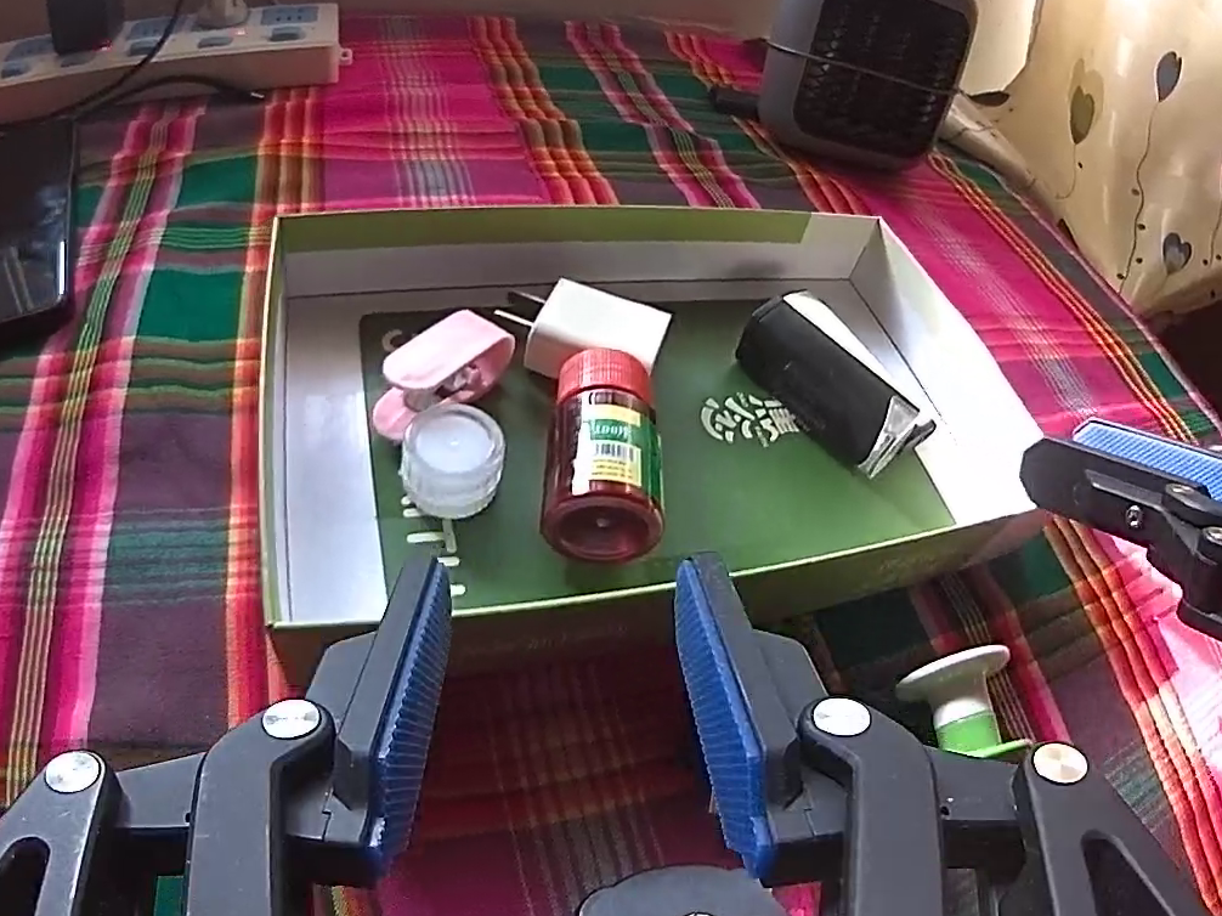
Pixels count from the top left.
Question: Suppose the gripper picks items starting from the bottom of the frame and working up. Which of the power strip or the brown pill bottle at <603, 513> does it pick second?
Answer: The power strip

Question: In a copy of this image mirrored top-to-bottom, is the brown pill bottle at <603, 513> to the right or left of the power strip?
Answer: Right

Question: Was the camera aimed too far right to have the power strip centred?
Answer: Yes

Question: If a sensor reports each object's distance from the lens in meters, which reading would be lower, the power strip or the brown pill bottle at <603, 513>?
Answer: The brown pill bottle

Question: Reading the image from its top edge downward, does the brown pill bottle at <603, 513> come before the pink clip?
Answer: No

